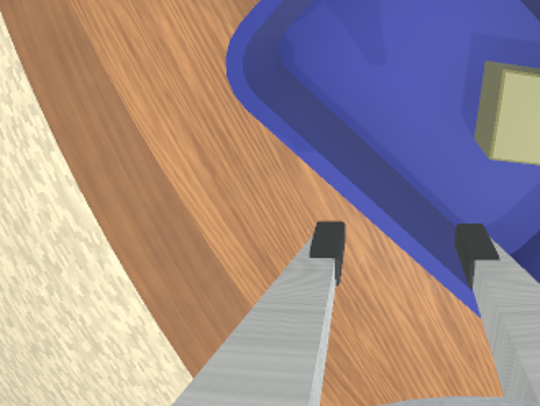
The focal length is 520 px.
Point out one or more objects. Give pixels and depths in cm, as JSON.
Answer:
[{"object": "bin", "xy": [419, 83], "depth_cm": 27.4}, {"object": "cube", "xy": [529, 115], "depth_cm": 22.6}]

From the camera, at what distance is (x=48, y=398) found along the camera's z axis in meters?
1.614

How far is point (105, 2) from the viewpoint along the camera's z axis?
29.6 cm

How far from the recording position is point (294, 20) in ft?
0.906

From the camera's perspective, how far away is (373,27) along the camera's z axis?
269mm

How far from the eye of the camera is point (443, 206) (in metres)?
0.297

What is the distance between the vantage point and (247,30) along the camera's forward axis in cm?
20.2
